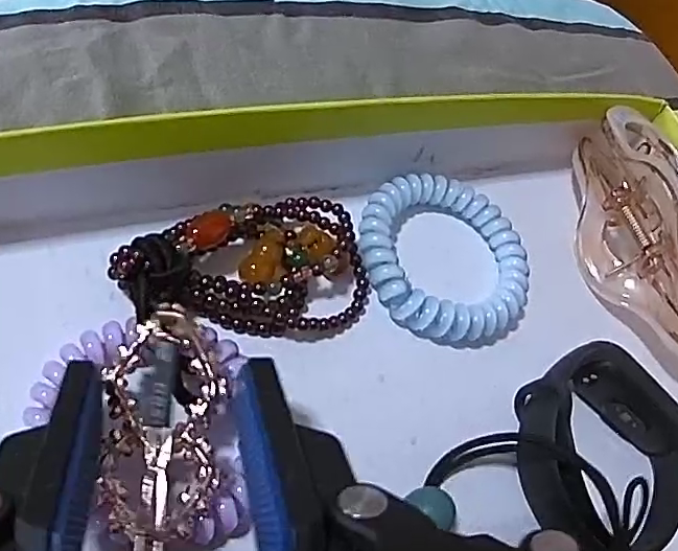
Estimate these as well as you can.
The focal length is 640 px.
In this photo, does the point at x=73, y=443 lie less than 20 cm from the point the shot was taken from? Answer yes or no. Yes
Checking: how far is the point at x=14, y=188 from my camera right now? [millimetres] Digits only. 129
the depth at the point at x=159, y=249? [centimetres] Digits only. 13.7
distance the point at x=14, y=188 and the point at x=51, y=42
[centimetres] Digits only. 7.0
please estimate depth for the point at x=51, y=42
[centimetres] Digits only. 17.2
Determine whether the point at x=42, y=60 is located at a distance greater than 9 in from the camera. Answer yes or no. No
